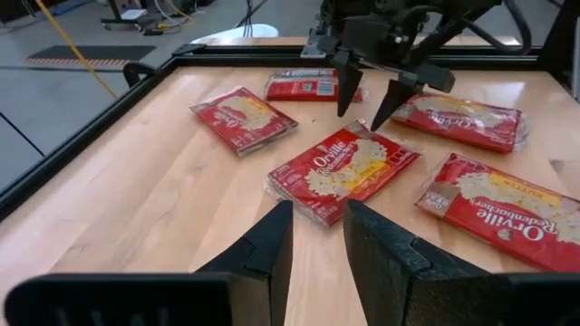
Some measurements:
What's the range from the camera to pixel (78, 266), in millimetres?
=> 289 millimetres
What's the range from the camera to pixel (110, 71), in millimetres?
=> 2825 millimetres
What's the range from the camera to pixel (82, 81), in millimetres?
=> 2703 millimetres
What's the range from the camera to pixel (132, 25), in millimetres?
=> 3860 millimetres
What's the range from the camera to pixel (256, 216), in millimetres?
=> 319 millimetres
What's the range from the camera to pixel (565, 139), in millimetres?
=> 372 millimetres
